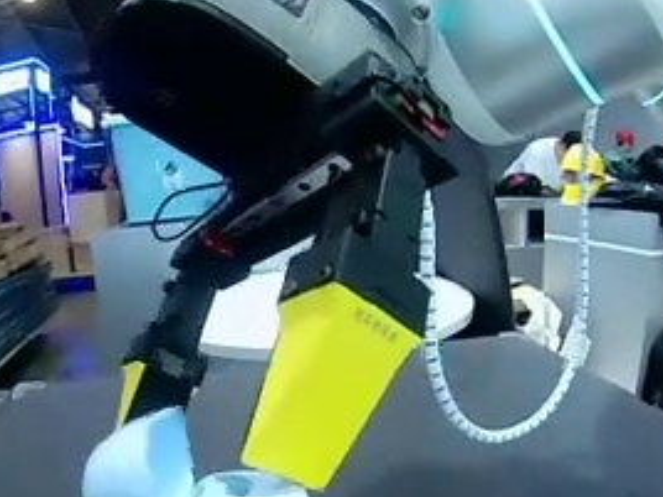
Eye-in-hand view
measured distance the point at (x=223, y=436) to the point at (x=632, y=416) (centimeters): 40
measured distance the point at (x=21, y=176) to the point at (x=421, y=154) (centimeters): 573
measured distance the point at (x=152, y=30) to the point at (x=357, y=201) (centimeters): 9
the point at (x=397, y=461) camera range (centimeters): 39
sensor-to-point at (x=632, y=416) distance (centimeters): 43
